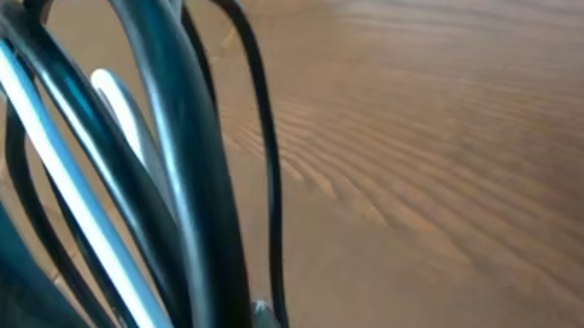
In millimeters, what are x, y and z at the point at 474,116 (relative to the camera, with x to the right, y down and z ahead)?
(139, -37, 456)

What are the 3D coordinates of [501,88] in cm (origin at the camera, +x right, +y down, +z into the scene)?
(15.8, -5.8, 45.2)

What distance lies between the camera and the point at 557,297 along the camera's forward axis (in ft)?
1.090

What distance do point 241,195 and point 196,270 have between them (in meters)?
0.586

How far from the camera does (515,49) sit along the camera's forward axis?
0.467 meters

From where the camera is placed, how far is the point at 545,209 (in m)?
0.369

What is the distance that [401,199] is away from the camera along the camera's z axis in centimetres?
46.1

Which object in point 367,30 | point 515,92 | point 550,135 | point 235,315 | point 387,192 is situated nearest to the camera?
point 235,315

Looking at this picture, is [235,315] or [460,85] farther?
[460,85]

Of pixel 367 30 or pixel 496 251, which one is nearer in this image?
pixel 496 251

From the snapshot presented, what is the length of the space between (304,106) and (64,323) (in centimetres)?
51.7

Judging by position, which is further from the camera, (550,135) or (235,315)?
(550,135)

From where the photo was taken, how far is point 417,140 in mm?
487

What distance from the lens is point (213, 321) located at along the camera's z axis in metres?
0.059

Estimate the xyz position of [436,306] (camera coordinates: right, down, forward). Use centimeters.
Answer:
(9.2, 9.2, 38.2)

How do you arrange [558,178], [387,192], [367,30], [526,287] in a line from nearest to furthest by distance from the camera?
[526,287]
[558,178]
[387,192]
[367,30]

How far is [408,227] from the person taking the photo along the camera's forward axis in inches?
17.23

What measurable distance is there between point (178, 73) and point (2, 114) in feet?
2.917

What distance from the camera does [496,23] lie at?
0.502 metres

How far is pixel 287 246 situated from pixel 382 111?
15.5 centimetres

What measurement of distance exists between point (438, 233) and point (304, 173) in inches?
7.40

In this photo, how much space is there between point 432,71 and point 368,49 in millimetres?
117

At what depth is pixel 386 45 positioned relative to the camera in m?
0.608
